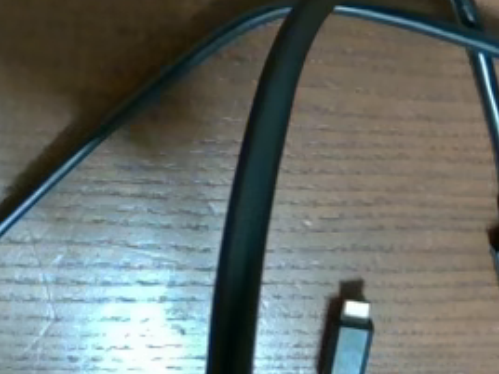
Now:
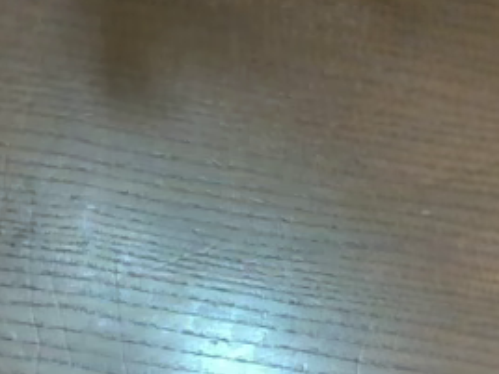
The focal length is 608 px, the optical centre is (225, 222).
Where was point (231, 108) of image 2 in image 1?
[17, 162]
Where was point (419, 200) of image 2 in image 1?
[304, 248]
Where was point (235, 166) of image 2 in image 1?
[40, 239]
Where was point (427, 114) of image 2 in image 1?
[297, 135]
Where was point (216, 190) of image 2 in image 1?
[20, 275]
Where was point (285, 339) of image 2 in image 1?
out of view
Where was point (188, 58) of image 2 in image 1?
out of view
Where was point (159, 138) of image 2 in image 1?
out of view
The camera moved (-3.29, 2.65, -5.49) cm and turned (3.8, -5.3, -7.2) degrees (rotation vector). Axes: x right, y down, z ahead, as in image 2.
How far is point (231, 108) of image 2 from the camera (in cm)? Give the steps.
Match in image 1: (17, 162)
Lens distortion: small
With the camera's turn undone = (17, 162) rotated by (-3.8, 5.3, 7.2) degrees = (85, 182)
Shift in x = 85 - 231 = -146 px
Pixels from centre = 85 - 225 = -140 px
Depth = (focal length · move right - pixels from centre · move ahead) / shift = (608 · (-3.29) - (-140) · (-5.49)) / (-146) = (-2000.32 - 768.6) / (-146) = -2768.92 / (-146) = 19.0 cm
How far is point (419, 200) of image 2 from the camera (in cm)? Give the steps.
Match in image 1: (304, 248)
Lens distortion: small
With the camera's turn undone = (304, 248) rotated by (-3.8, 5.3, 7.2) degrees = (356, 303)
Shift in y = 303 - 200 = 103 px
Pixels from centre = 303 - 222 = 81 px
Depth = (focal length · move down - pixels from centre · move ahead) / shift = (608 · 2.65 - 81 · (-5.49)) / 103 = (1611.2 - (-444.69)) / 103 = 2055.89 / 103 = 20.0 cm
